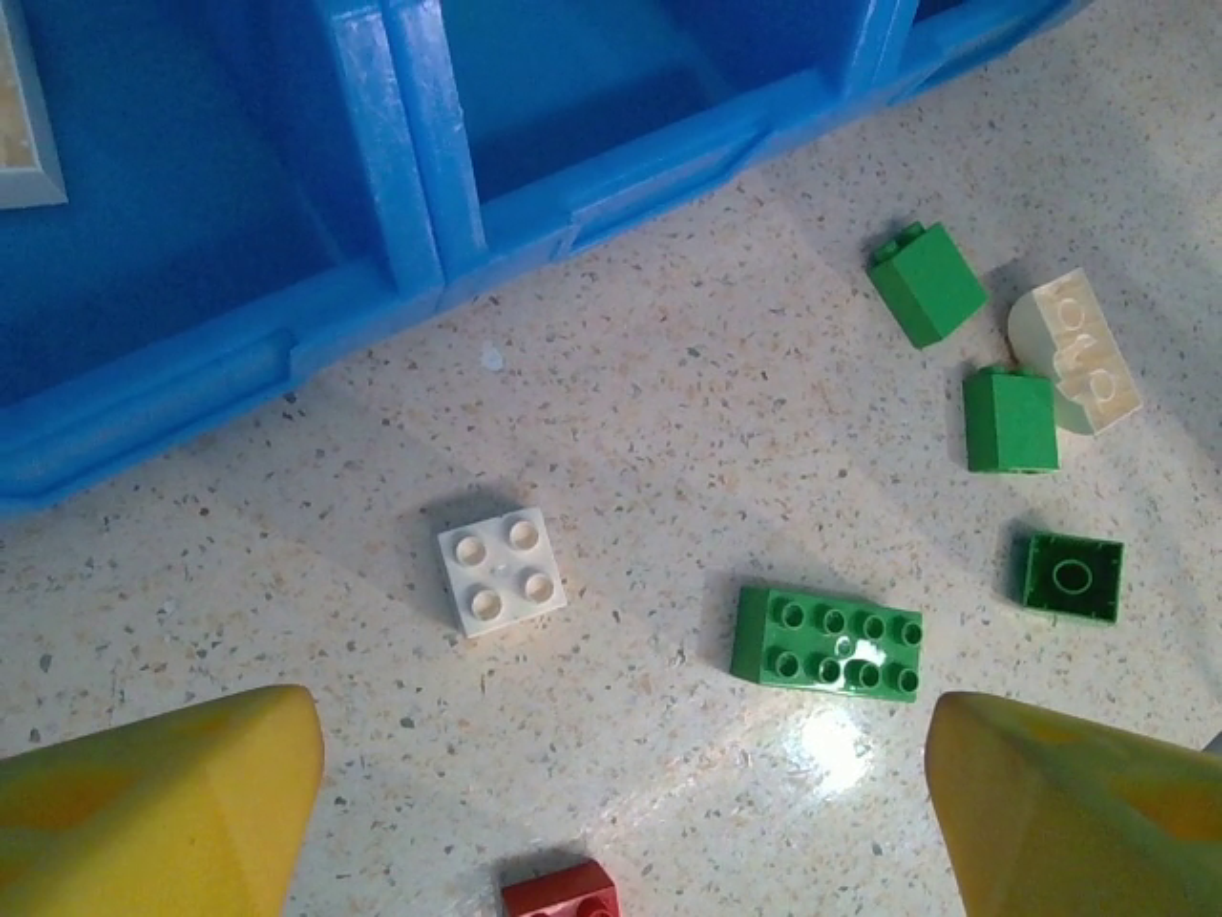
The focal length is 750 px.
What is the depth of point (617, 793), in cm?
24.1
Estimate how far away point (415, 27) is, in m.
0.138
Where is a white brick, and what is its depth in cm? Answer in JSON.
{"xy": [501, 568], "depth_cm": 21.8}
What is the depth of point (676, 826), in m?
0.246
